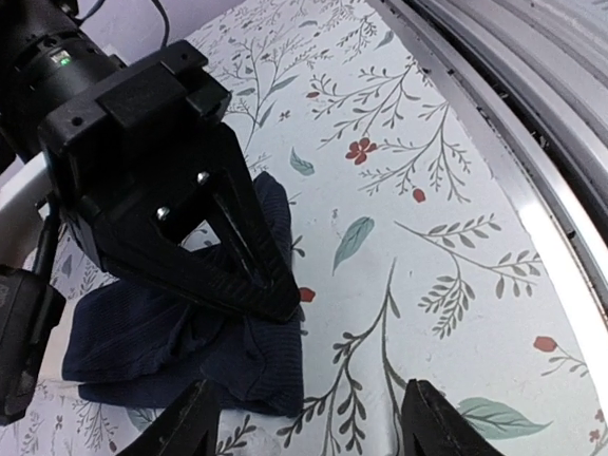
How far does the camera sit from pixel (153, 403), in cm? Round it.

Close to 16 centimeters.

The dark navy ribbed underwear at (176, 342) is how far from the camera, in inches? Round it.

6 inches, roughly.

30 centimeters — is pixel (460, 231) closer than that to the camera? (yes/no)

Yes

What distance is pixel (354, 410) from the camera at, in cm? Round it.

Maybe 12 centimeters.

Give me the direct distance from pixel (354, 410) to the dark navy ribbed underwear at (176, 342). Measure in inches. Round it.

4 inches

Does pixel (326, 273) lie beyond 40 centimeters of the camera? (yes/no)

No

